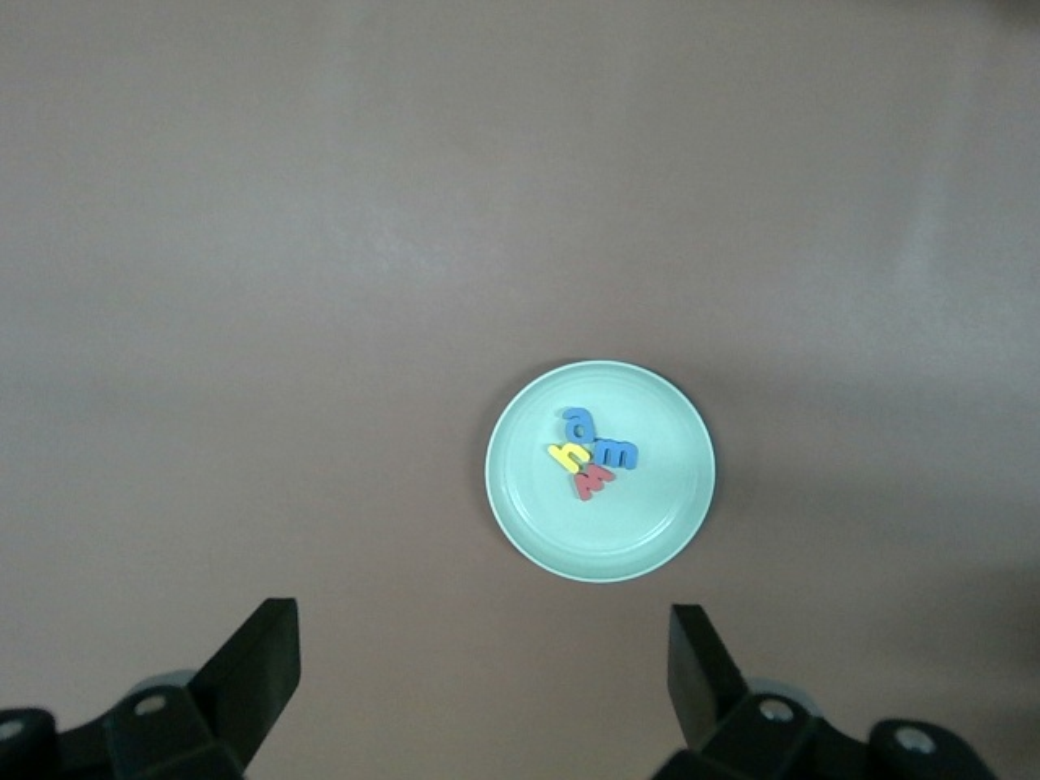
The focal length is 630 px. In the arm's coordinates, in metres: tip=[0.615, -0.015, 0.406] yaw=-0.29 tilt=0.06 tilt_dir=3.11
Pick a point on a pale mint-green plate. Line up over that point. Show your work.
Pale mint-green plate: at (611, 537)
Going straight down, the gripper lands at: (539, 419)
Error right in the picture ≈ 0.065 m
Error up in the picture ≈ -0.111 m
Picture right, in the arm's axes = (cos(yaw), sin(yaw)) = (cos(-0.29), sin(-0.29)) = (0.958, -0.286)
Picture up, in the arm's axes = (-sin(yaw), cos(yaw)) = (0.286, 0.958)
Move = error right · picture right + error up · picture up = 0.065 · (0.958, -0.286) + (-0.111) · (0.286, 0.958) = (0.031, -0.125) m
Goal = tip + move = (0.615, -0.015) + (0.031, -0.125) = (0.646, -0.140) m
Length of the move = √(0.031² + (-0.125)²) = 0.129 m
Lined up before the move (within 0.02 m)? 0.129 ≥ 0.02, so no
